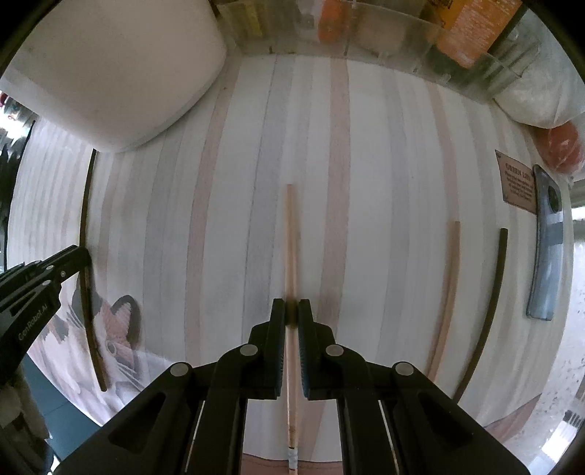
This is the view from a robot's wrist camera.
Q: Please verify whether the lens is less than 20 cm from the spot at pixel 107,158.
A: Yes
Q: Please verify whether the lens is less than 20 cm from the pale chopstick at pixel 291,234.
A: Yes
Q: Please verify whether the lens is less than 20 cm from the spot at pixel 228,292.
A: Yes
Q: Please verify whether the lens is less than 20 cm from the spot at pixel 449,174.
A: Yes
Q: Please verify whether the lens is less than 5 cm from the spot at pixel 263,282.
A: No
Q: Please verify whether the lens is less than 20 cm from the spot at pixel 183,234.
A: Yes
